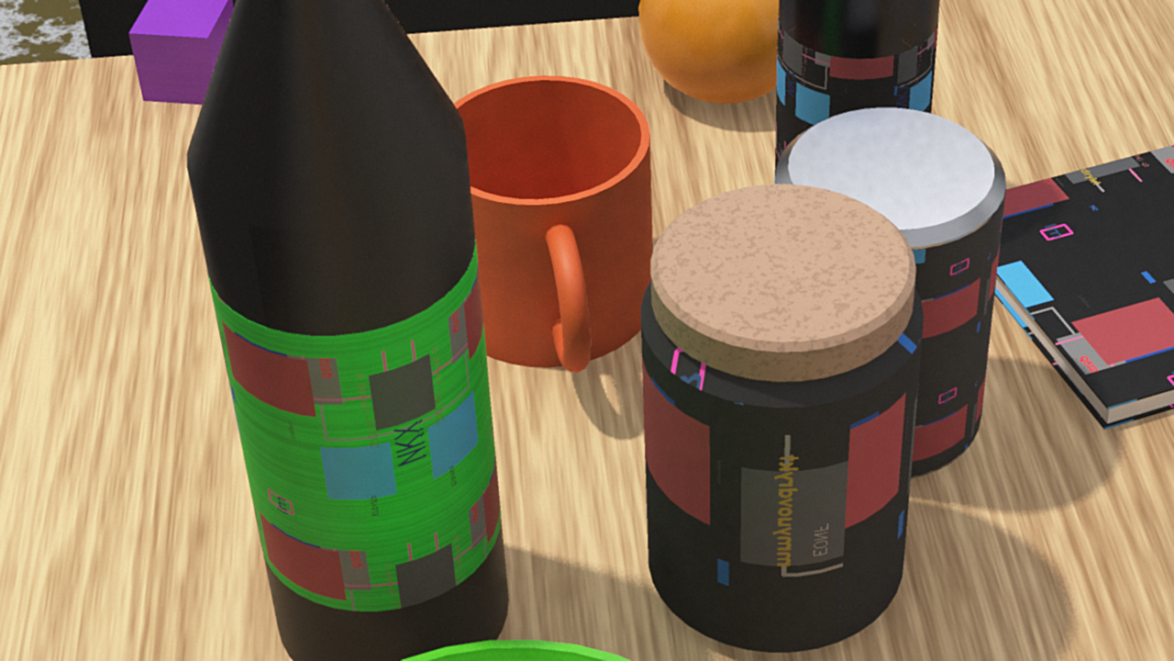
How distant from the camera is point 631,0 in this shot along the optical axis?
1.322 m

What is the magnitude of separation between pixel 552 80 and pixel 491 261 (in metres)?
0.080

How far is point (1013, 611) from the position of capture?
0.699m

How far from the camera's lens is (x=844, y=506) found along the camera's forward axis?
0.644 metres

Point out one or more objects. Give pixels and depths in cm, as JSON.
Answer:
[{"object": "jar", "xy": [780, 415], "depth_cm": 61.5}, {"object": "mug", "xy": [562, 234], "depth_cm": 74.8}]

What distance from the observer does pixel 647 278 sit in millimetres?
803

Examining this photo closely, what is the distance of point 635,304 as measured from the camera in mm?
800

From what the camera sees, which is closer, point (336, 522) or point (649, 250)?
point (336, 522)

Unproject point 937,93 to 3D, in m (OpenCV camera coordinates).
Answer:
(0.149, -0.101, 0.921)

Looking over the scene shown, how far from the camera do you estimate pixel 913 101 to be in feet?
2.597

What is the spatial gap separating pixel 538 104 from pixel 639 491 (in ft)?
0.523

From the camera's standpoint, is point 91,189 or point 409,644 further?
point 91,189

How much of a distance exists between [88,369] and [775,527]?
0.294 m

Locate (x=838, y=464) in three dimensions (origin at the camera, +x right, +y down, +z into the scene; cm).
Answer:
(7.3, 3.9, 63.1)

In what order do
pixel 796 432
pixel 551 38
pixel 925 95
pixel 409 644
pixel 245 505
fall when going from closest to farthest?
pixel 796 432 < pixel 409 644 < pixel 245 505 < pixel 925 95 < pixel 551 38

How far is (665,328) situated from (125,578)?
21.9cm

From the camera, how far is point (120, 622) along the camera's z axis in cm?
71.0

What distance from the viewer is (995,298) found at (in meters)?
0.817
